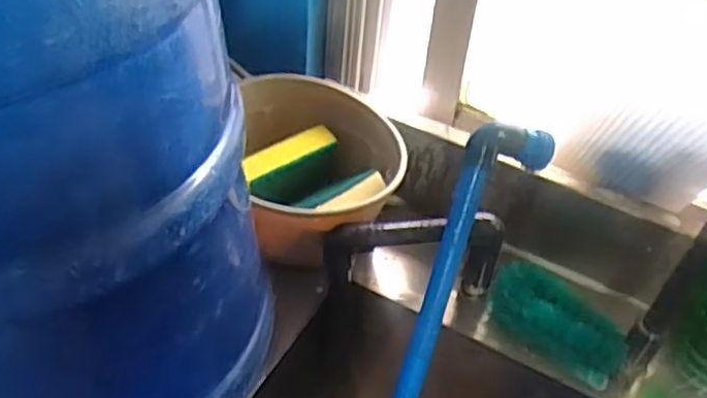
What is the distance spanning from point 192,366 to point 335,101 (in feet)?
1.003

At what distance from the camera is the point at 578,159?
62.0 cm

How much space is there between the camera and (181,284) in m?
0.400

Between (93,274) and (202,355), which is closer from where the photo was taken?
(93,274)

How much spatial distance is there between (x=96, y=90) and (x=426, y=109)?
0.527m

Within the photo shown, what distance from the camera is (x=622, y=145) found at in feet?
1.871

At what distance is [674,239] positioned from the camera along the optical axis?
57.1cm

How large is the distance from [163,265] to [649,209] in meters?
0.412

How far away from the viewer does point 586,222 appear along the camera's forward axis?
0.618m

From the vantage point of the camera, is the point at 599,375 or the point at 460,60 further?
the point at 460,60

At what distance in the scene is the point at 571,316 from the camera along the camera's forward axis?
587mm

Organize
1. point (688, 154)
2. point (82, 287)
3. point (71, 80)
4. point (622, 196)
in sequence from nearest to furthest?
point (71, 80) → point (82, 287) → point (688, 154) → point (622, 196)

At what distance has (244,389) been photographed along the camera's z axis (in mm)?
507

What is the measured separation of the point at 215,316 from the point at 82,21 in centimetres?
22.2

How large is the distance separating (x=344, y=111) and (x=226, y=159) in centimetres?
27.8

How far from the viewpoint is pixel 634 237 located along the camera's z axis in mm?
605

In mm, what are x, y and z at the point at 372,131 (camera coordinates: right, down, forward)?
(18, -64, 654)

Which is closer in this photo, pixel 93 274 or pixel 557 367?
pixel 93 274

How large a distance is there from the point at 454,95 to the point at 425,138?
0.447 ft

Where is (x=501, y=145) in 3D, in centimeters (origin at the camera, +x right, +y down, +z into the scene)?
(11.7, -4.2, 54.8)

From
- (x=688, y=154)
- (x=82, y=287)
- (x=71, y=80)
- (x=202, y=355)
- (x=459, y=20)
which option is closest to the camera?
(x=71, y=80)

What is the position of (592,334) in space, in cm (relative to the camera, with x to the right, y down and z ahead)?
(20.0, 11.3, 57.3)

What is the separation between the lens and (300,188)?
0.654 metres
